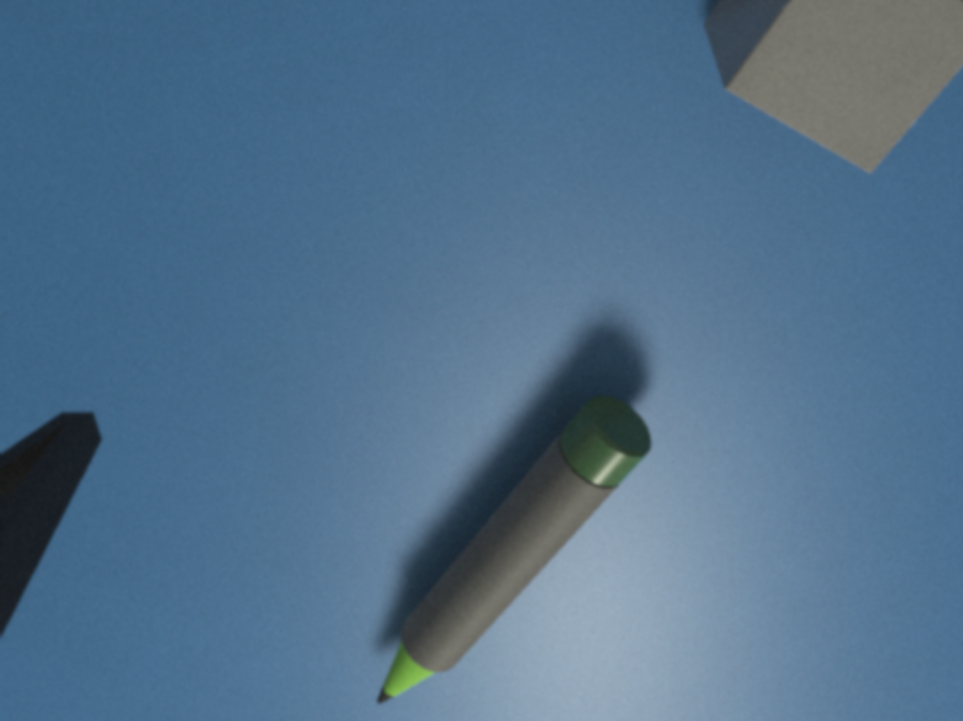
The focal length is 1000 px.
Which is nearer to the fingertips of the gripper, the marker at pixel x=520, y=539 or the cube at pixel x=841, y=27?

The cube

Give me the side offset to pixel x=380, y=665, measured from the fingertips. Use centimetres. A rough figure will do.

6 cm left

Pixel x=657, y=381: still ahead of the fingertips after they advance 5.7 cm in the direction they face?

Yes

